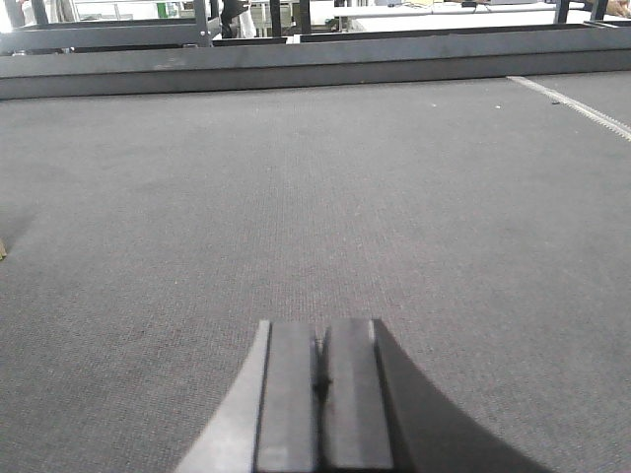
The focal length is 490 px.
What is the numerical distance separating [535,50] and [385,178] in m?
0.613

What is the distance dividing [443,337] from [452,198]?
21.3 cm

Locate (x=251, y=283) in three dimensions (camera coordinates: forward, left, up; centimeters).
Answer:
(37.1, 4.8, -4.8)

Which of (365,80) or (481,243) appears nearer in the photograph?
(481,243)

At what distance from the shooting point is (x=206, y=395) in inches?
10.90

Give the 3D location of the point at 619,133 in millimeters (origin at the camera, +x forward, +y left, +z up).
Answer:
(638, -399, 115)

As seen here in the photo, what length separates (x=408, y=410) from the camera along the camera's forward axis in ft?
0.256

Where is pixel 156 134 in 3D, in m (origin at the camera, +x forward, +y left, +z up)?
(0.721, 0.234, 0.129)

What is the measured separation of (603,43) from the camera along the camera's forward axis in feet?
3.131

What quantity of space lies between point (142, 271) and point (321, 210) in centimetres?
17.7

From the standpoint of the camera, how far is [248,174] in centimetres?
56.7

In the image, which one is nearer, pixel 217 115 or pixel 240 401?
pixel 240 401

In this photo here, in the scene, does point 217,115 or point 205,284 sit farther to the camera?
point 217,115

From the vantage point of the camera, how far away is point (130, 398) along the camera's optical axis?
274 mm

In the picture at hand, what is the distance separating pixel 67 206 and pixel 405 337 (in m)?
0.386

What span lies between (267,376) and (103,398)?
22.6 cm

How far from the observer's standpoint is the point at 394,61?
95.2cm

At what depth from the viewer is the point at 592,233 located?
421 millimetres

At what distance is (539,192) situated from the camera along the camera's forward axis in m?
0.494

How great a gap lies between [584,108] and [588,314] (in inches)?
20.75

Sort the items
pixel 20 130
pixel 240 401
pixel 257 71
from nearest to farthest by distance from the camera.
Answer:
pixel 240 401, pixel 20 130, pixel 257 71

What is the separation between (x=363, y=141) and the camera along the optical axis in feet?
2.143

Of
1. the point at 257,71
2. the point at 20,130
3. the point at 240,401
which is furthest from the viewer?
the point at 257,71
